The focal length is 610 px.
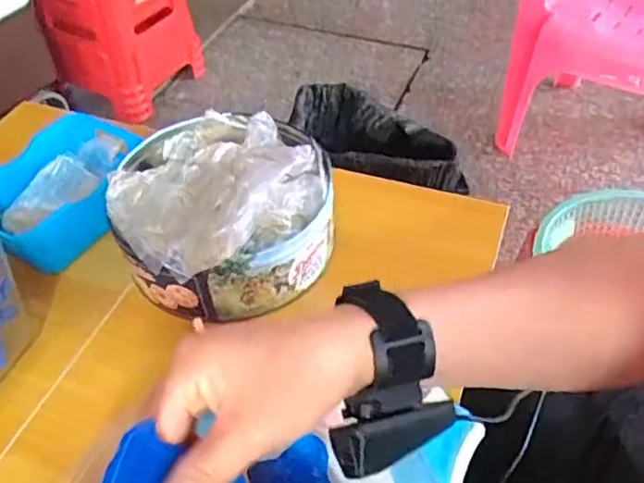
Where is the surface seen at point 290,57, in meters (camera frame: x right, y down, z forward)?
(-0.084, -0.484, 1.594)

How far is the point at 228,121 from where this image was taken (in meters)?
0.563

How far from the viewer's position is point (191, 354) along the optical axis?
0.961ft

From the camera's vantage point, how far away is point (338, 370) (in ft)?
0.995

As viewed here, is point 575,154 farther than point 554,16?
Yes

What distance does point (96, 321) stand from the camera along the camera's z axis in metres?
0.507

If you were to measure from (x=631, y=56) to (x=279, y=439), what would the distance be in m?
1.033

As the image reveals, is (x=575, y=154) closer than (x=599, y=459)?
No

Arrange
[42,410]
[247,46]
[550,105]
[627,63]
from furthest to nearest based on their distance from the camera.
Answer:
[247,46] → [550,105] → [627,63] → [42,410]

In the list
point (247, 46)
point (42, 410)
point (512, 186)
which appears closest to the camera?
point (42, 410)

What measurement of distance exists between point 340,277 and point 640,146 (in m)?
1.040

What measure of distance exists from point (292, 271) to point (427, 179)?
363mm

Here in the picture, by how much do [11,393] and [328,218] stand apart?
0.925 feet

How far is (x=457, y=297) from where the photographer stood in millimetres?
336

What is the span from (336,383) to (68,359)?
277 mm

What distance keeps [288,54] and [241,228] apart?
1.265 metres

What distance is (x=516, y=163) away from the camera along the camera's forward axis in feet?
4.245

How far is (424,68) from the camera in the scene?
5.050ft

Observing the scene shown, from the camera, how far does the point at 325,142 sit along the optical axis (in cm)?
100.1

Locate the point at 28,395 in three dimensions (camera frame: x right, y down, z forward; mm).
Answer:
(-224, 117, 462)

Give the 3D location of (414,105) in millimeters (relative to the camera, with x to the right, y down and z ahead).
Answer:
(223, -326, 1455)

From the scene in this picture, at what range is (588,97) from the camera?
1.406 m

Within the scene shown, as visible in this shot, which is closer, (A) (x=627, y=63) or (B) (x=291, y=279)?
(B) (x=291, y=279)
